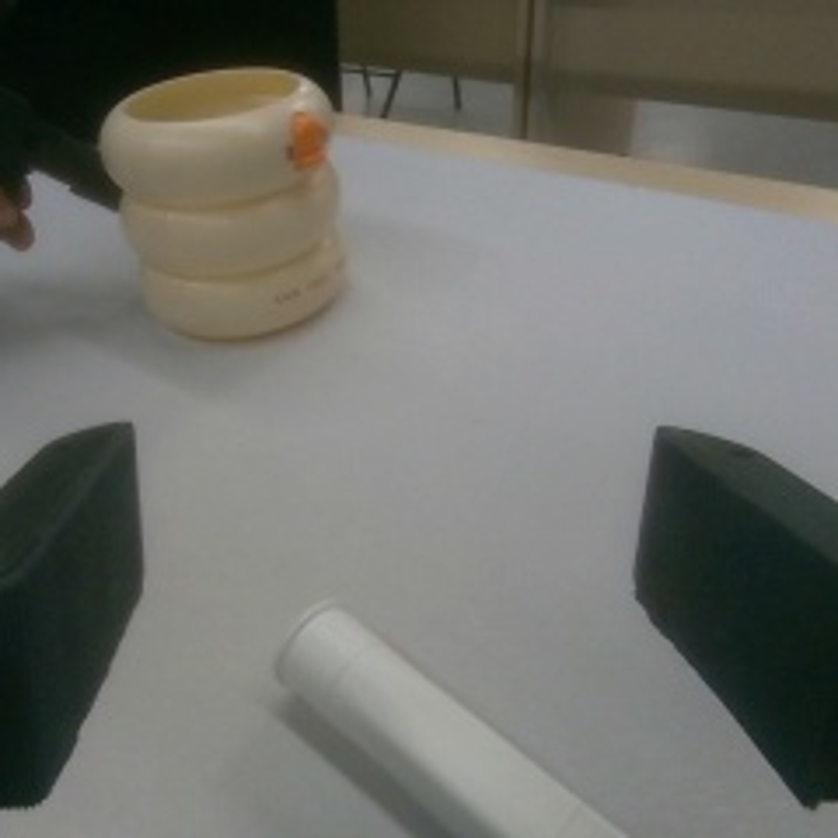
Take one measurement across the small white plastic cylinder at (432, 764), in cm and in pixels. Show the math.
True size ≈ 2.2 cm
Edge pixels: (411, 791), (470, 717)
Size in the image = √((470 - 411)² + (791 - 717)²) = 95 px
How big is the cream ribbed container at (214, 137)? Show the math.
True size ≈ 13.3 cm
Edge pixels: (213, 70), (233, 338)
Size in the image = √((233 - 213)² + (338 - 70)²) = 269 px
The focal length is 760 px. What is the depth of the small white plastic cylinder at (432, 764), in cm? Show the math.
Depth = focal length · true size / size in the image = 760 · 2.2 / 95 = 17.6 cm
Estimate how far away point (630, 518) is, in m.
0.245
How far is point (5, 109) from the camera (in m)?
0.315
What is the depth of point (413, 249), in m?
0.403
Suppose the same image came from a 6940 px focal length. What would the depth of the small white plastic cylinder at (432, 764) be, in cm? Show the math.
Depth = focal length · true size / size in the image = 6940 · 2.2 / 95 = 160.7 cm
